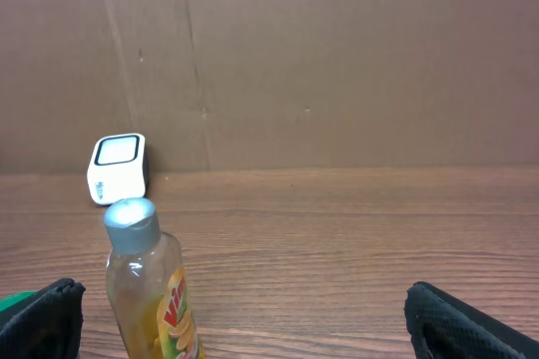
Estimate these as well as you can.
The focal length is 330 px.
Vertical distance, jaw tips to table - 19 cm
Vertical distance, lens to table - 26 cm
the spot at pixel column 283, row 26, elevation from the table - 26 cm
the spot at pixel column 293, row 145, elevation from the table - 5 cm
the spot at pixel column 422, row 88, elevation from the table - 14 cm
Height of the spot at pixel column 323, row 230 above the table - 0 cm
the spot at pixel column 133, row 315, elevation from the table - 10 cm
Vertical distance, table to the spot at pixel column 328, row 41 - 23 cm
